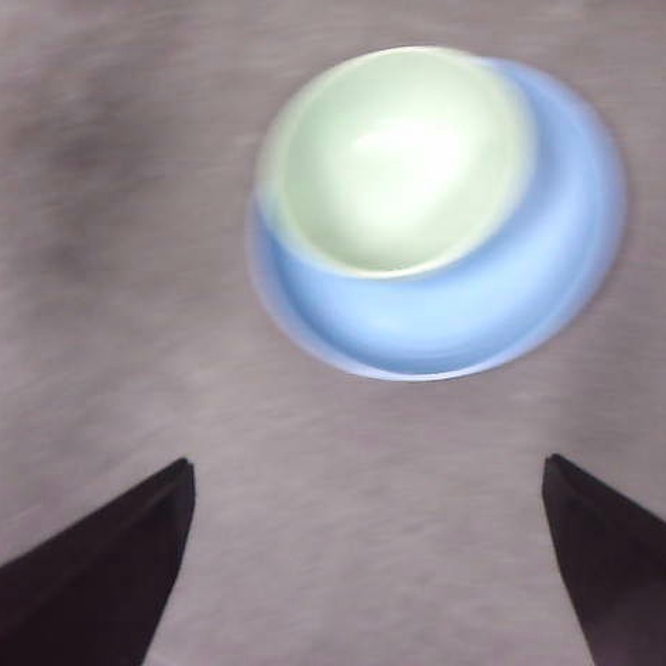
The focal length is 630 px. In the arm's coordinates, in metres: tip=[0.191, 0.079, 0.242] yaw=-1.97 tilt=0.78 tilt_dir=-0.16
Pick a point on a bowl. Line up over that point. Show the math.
Bowl: at (394, 158)
Going straight down, the gripper lands at: (467, 542)
Error right in the picture ≈ -0.033 m
Error up in the picture ≈ 0.230 m
Picture right, in the arm's axes = (cos(yaw), sin(yaw)) = (cos(-1.97), sin(-1.97)) = (-0.389, -0.921)
Picture up, in the arm's axes = (-sin(yaw), cos(yaw)) = (0.921, -0.389)
Move = error right · picture right + error up · picture up = -0.033 · (-0.389, -0.921) + 0.230 · (0.921, -0.389) = (0.225, -0.059) m
New position = tip + move = (0.191, 0.079) + (0.225, -0.059) = (0.416, 0.020) m
Distance to move = √(0.225² + (-0.059)²) = 0.233 m
Lined up before moving (within 0.02 m)? 0.233 ≥ 0.02, so no
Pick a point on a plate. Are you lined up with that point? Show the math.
Plate: at (497, 306)
Going straight down, the gripper lands at: (467, 542)
Error right in the picture ≈ 0.024 m
Error up in the picture ≈ 0.126 m
Picture right, in the arm's axes = (cos(yaw), sin(yaw)) = (cos(-1.97), sin(-1.97)) = (-0.389, -0.921)
Picture up, in the arm's axes = (-sin(yaw), cos(yaw)) = (0.921, -0.389)
Move = error right · picture right + error up · picture up = 0.024 · (-0.389, -0.921) + 0.126 · (0.921, -0.389) = (0.107, -0.071) m
New position = tip + move = (0.191, 0.079) + (0.107, -0.071) = (0.298, 0.008) m
Distance to move = √(0.107² + (-0.071)²) = 0.128 m
Lined up (within 0.02 m)? 0.128 ≥ 0.02, so no
